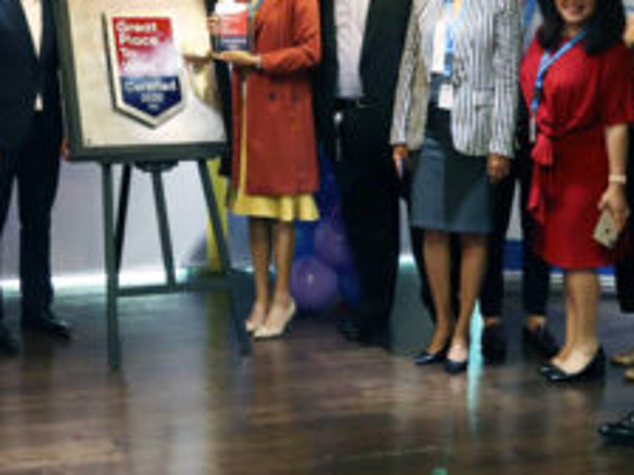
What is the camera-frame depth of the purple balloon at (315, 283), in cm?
523.4
